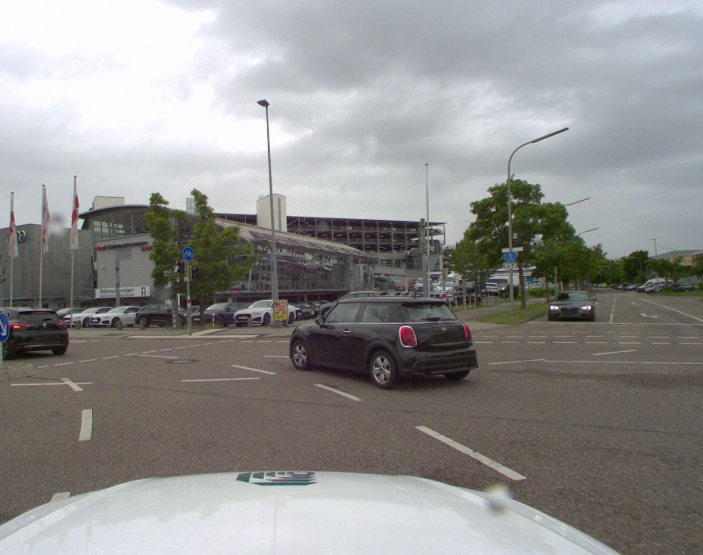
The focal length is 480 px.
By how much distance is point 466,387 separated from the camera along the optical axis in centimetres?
759

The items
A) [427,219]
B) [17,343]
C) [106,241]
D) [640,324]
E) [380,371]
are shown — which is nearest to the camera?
[380,371]

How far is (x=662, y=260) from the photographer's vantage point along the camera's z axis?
3320 inches

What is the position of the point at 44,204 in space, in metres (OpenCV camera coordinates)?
(-18.88, -4.46, 26.79)

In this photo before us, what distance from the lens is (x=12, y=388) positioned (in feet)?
24.5

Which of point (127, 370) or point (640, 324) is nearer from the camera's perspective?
point (127, 370)

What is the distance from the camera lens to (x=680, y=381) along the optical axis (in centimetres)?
805

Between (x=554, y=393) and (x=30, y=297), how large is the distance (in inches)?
2492

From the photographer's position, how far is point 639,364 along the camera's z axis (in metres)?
9.98

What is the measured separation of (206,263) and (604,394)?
19.6 meters

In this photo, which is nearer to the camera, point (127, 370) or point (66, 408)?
point (66, 408)

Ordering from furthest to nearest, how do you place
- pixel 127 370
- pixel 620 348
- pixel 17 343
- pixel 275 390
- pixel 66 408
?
pixel 620 348, pixel 17 343, pixel 127 370, pixel 275 390, pixel 66 408

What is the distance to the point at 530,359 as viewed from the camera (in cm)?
1079

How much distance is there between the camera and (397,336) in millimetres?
7280

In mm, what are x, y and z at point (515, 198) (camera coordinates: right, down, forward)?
(9555, -4720, 31483)

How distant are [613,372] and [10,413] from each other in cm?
954

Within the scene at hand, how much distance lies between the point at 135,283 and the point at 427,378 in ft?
150

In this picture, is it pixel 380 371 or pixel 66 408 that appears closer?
pixel 66 408

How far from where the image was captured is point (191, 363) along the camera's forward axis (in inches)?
411

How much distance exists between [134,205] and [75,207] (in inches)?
864

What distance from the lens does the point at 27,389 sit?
7.33 m

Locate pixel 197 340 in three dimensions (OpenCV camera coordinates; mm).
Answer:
(-5850, 2338, 17240)

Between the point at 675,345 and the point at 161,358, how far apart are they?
12.9 m
